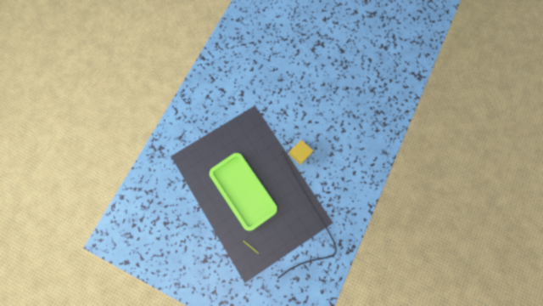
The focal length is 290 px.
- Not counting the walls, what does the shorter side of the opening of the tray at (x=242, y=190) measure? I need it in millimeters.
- ~78 millimetres
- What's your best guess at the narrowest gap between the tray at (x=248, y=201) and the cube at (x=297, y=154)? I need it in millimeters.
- ~105 millimetres
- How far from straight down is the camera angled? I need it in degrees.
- ~12 degrees
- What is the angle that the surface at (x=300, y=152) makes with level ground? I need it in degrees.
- ~1 degree
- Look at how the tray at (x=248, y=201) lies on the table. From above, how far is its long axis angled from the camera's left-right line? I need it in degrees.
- ~55 degrees
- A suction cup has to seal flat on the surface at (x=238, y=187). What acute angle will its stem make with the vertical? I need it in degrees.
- ~0 degrees
